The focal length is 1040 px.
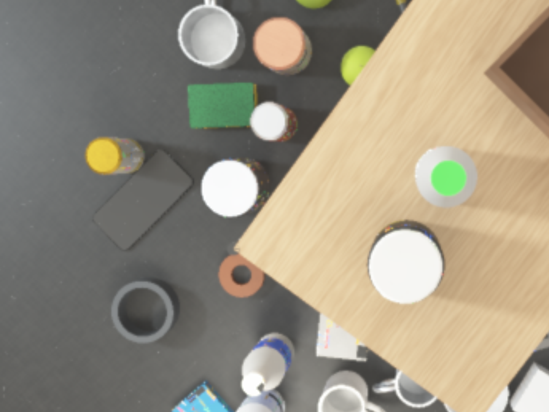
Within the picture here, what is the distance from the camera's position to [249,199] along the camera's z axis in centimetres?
150.2

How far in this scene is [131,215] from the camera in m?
1.645

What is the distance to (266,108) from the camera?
1483 mm

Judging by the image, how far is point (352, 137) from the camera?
1.037m

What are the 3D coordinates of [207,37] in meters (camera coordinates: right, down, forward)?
(-0.101, -0.256, 1.620)

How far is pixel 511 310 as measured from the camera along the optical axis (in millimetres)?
1025

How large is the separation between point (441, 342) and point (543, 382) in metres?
0.561

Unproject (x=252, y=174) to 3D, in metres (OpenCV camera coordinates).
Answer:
(-0.031, -0.045, 1.500)

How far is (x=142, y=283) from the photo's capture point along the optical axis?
63.28 inches

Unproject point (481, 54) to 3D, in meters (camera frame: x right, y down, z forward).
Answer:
(0.202, -0.148, 1.016)

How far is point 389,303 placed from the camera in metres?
1.040

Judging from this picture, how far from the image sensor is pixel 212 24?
5.308 feet

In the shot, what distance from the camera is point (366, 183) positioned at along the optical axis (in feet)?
3.402
